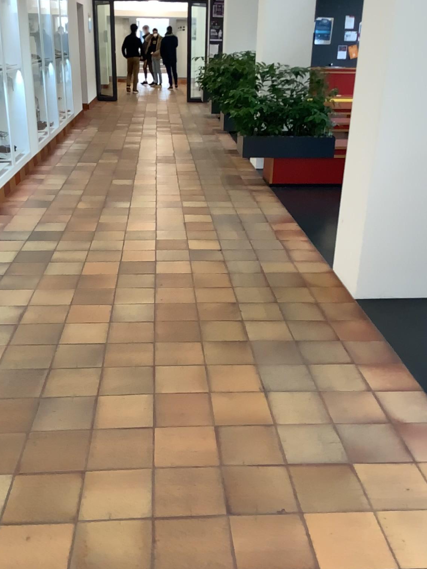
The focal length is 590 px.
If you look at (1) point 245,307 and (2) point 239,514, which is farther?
(1) point 245,307

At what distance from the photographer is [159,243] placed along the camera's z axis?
4.53 metres

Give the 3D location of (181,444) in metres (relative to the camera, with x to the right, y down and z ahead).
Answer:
(-0.13, 0.64, 2.36)

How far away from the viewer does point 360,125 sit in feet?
11.5

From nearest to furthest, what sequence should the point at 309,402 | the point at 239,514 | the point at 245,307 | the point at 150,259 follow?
the point at 239,514 → the point at 309,402 → the point at 245,307 → the point at 150,259

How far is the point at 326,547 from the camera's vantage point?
1900 millimetres

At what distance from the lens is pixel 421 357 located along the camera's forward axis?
122 inches

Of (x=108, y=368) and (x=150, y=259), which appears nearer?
(x=108, y=368)

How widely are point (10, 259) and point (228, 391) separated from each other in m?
2.22

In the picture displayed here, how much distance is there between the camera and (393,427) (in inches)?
98.6

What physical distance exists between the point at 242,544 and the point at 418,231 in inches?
93.2

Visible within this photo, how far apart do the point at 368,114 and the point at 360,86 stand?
180mm

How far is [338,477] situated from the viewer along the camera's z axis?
221 cm

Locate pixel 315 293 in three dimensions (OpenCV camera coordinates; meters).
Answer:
(0.65, 0.06, 3.82)

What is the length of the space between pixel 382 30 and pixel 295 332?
1.69 m

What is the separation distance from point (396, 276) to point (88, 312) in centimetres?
190

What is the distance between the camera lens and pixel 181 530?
76.4 inches

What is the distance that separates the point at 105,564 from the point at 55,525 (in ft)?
0.79

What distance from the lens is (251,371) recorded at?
114 inches

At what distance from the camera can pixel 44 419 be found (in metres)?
2.48

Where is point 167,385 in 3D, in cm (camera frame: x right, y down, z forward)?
(-22, 47, 276)

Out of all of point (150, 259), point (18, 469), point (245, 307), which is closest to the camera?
point (18, 469)
